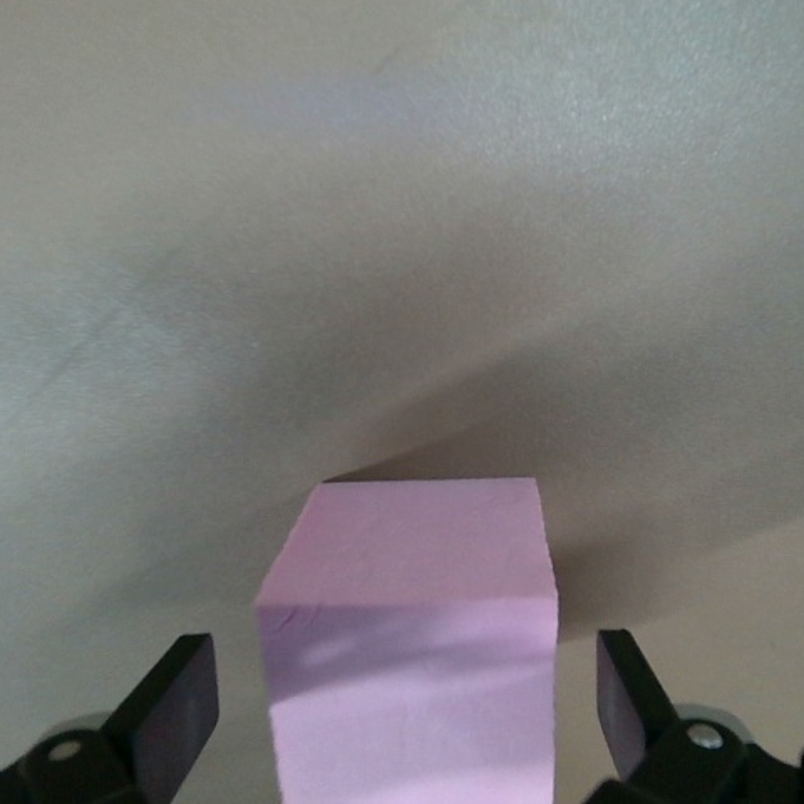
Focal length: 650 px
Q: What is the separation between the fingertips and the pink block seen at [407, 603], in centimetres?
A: 4.1 centimetres away.
